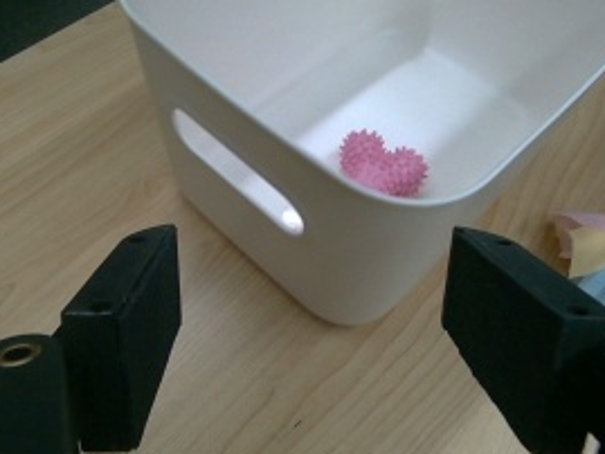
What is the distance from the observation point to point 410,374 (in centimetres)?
28.1

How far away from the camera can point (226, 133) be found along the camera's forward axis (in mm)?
196

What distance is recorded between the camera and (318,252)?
8.38 inches

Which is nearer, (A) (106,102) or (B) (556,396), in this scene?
(B) (556,396)

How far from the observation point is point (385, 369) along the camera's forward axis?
0.281 meters

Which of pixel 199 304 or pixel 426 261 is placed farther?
pixel 199 304

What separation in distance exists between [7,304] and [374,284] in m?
0.214

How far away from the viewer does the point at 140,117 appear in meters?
0.354

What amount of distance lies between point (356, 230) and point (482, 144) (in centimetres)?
21.8

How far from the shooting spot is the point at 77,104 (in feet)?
1.168

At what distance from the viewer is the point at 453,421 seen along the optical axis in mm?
270

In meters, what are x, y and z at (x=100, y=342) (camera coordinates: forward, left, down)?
(0.069, 0.030, 0.017)

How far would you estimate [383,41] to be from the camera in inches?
15.84

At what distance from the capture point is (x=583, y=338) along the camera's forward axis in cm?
6.7

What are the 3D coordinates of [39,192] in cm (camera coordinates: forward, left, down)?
(31.5, 17.7, -2.3)

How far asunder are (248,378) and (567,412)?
218mm

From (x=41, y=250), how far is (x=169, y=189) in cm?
9.0

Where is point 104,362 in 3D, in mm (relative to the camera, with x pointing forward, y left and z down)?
(70, 29, 20)

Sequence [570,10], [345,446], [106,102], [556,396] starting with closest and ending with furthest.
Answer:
[556,396] → [345,446] → [570,10] → [106,102]

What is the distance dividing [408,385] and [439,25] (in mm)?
277

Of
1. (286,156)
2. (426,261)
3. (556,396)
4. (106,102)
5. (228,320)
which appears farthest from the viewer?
(106,102)

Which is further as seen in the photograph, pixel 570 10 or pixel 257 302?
pixel 570 10

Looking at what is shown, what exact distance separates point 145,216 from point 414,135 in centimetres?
19.9
